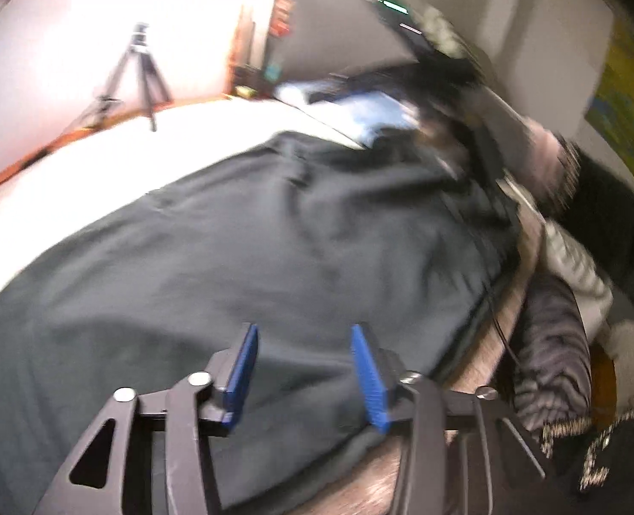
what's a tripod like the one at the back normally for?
It's normally used to hold a camera or similar device steady.

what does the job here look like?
It looks like a large dark cloth is being handled or spread out on a table.

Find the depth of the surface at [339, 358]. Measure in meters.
0.159m

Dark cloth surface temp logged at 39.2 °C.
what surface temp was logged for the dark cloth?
39.2 °C

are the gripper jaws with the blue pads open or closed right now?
They're open, with a clear gap between the blue pads.

